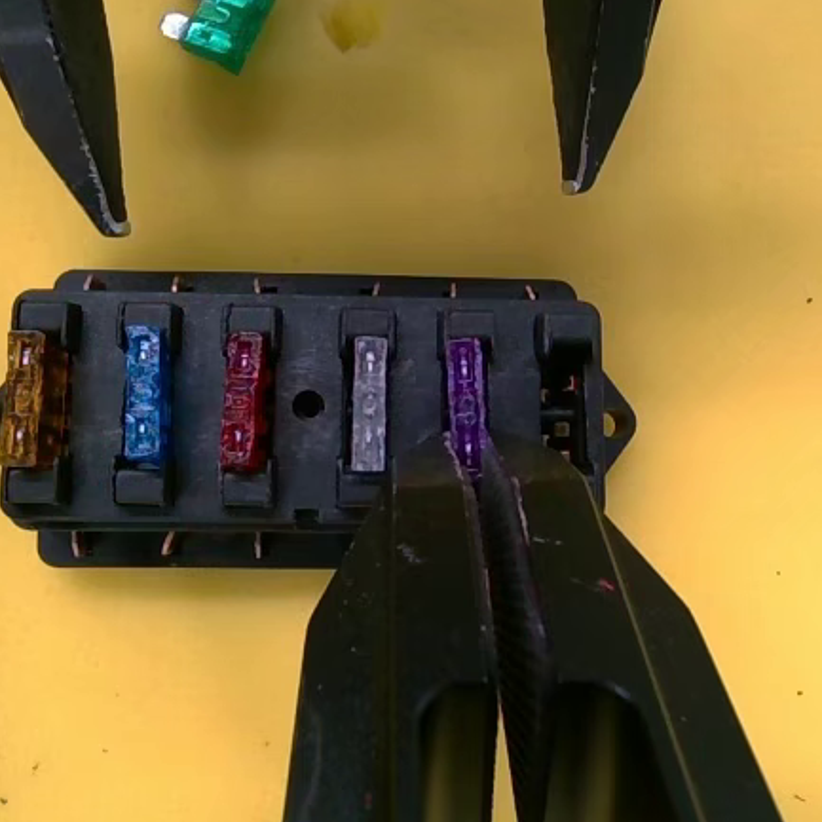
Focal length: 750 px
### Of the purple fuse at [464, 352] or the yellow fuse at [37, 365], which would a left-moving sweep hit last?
the yellow fuse

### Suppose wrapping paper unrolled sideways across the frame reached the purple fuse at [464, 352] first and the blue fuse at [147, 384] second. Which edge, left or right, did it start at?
right

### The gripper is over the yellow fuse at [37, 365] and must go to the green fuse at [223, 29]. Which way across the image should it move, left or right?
right

